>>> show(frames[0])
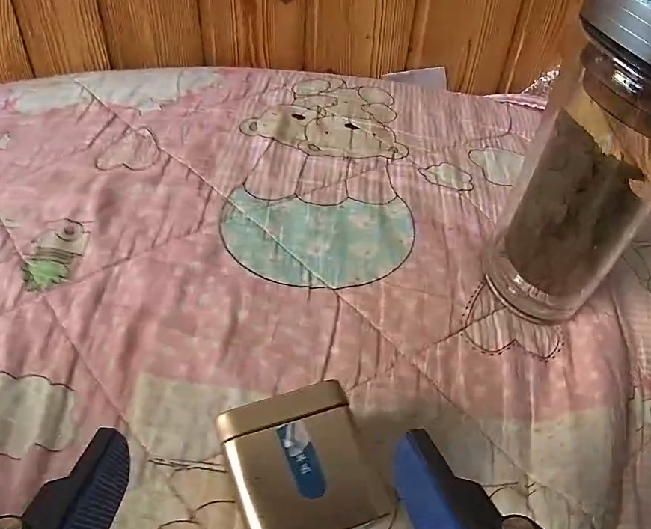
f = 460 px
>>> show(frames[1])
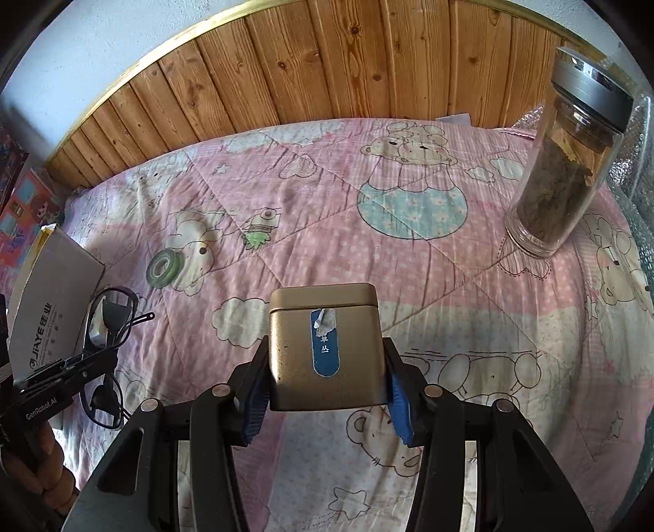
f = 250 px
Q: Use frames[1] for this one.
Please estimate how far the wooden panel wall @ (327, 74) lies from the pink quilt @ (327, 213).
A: The segment joining the wooden panel wall @ (327, 74) and the pink quilt @ (327, 213) has a length of 23.3 centimeters.
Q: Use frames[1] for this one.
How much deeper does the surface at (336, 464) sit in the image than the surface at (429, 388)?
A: The surface at (336, 464) is farther from the camera than the surface at (429, 388) by 6.0 centimeters.
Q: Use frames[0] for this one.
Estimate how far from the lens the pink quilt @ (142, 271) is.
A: The camera sees the pink quilt @ (142, 271) at a depth of 23.1 centimeters.
